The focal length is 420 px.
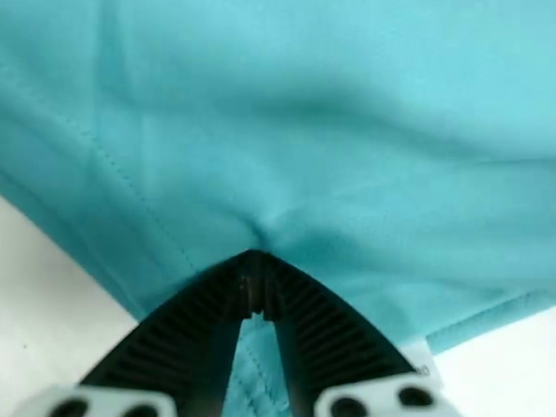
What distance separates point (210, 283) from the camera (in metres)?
0.112

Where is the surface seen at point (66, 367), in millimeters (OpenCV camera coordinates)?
(-67, 50, 134)

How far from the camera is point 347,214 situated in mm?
125

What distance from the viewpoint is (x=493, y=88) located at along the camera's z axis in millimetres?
112

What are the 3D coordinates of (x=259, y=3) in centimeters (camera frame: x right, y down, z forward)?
(-0.5, -5.0, 10.2)

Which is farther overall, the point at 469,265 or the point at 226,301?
the point at 469,265

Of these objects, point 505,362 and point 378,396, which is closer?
point 378,396

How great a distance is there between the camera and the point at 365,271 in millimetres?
131

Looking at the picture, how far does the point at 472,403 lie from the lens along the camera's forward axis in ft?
0.489

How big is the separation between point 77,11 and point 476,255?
12.8 centimetres

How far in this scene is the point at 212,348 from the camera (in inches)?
3.58

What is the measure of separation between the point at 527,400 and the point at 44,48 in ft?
0.615

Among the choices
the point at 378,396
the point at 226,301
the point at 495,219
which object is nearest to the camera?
the point at 378,396

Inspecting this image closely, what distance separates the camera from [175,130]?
0.113 metres

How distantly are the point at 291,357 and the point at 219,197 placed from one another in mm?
50

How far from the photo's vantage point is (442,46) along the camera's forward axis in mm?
109

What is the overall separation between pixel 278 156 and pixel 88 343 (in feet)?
0.265

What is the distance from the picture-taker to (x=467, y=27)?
0.108m

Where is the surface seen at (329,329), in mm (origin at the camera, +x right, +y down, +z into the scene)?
(12, 27, 95)

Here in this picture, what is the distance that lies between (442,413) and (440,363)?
2.91 inches

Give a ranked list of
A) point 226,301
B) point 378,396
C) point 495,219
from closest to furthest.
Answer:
1. point 378,396
2. point 226,301
3. point 495,219

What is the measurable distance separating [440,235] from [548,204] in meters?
0.033

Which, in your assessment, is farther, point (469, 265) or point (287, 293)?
point (469, 265)
